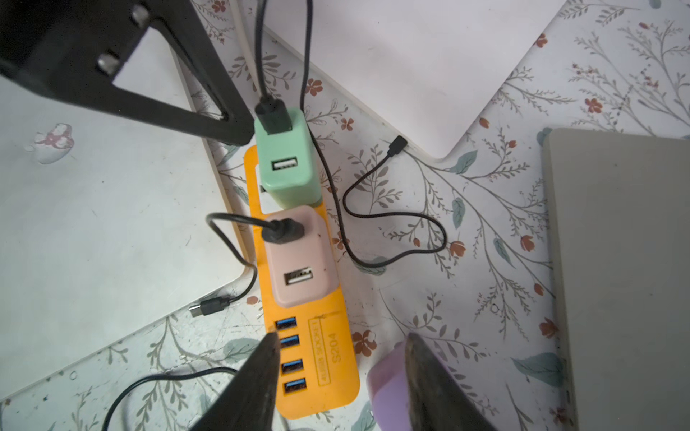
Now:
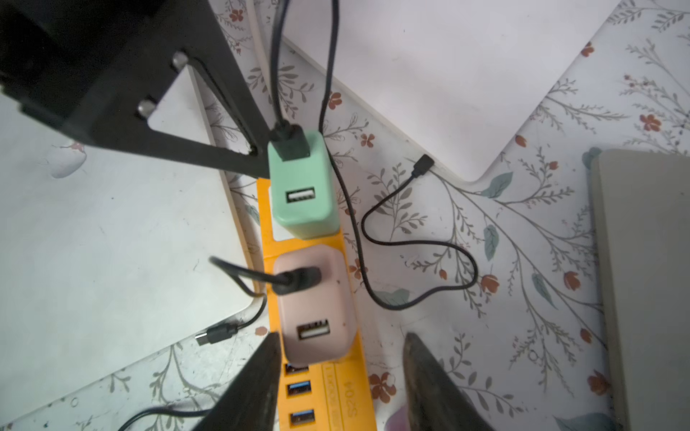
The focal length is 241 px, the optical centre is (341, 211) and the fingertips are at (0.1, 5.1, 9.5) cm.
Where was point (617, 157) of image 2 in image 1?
[565, 135]
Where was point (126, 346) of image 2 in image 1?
[122, 319]
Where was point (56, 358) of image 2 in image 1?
[53, 333]
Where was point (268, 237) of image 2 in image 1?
[256, 209]
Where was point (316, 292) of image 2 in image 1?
[299, 244]
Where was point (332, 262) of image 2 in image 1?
[314, 219]
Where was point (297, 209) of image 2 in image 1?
[281, 176]
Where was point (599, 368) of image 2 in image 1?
[549, 315]
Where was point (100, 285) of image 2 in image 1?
[95, 264]
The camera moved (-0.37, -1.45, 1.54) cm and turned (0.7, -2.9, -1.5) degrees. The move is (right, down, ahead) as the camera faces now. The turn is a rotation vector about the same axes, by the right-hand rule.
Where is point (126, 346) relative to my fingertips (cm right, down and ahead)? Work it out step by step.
Same point in image 1: (122, 319)
Lens distortion: small
Corrected for the turn = (122, 319) rotated by (-0.7, 2.9, 1.5) degrees = (140, 312)
Disparity in y = 312 - 346 = -34 px
Pixels from centre = 312 - 211 = 101 px
Depth = (focal length * move down - pixels from centre * move ahead) / disparity = (241 * (-1.45) - 101 * 1.54) / (-34) = (-349.45 - 155.54) / (-34) = -504.99 / (-34) = 14.9 cm
Right of the camera ≈ -13.4 cm
Down from the camera ≈ 7.8 cm
From the fingertips = (right, down, depth) - fingertips = (-13.4, 7.8, 14.9) - (0.1, 5.1, 9.5) = (-13.5, 2.7, 5.4) cm
If I closed now, would that point be between the fingertips? no
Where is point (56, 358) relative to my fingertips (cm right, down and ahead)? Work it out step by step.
Same point in image 1: (53, 333)
Lens distortion: small
Corrected for the turn = (53, 333) rotated by (-0.7, 2.9, 1.5) degrees = (77, 323)
Disparity in y = 323 - 358 = -35 px
Pixels from centre = 323 - 211 = 112 px
Depth = (focal length * move down - pixels from centre * move ahead) / disparity = (241 * (-1.45) - 112 * 1.54) / (-35) = (-349.45 - 172.48) / (-35) = -521.93 / (-35) = 14.9 cm
Right of the camera ≈ -17.7 cm
Down from the camera ≈ 8.5 cm
From the fingertips = (right, down, depth) - fingertips = (-17.7, 8.5, 14.9) - (0.1, 5.1, 9.5) = (-17.8, 3.4, 5.4) cm
If I closed now, would that point be between the fingertips? no
